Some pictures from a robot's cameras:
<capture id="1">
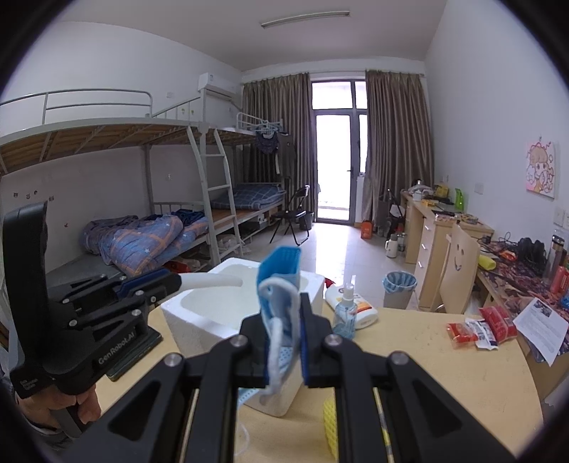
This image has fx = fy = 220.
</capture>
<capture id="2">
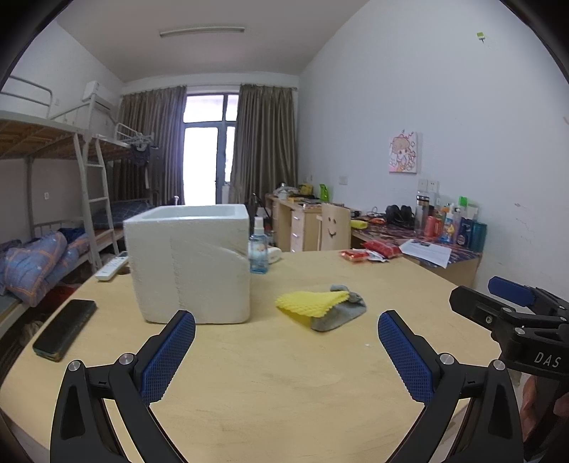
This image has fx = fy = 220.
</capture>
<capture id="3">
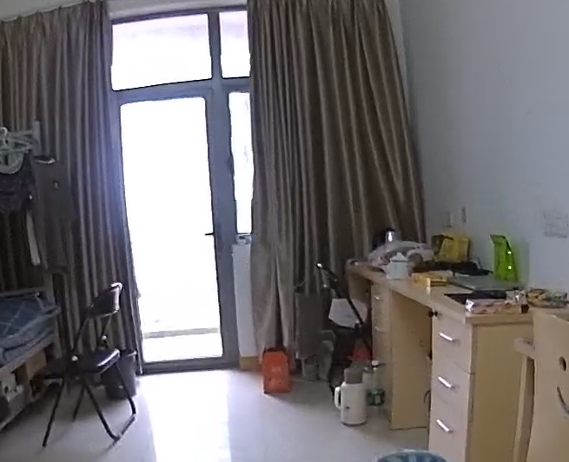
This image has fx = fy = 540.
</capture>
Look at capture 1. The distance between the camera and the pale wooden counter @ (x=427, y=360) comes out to 0.31 m.
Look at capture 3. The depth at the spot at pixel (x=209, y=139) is 3.70 m.
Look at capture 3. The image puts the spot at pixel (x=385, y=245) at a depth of 3.10 m.
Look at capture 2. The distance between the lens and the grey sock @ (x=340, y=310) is 0.35 m.
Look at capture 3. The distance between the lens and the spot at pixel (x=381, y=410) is 2.63 m.
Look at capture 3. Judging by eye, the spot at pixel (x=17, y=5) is 3.46 m from the camera.
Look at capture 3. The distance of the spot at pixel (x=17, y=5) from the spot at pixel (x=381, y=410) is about 3.77 m.
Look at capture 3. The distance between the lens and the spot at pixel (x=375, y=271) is 2.83 m.
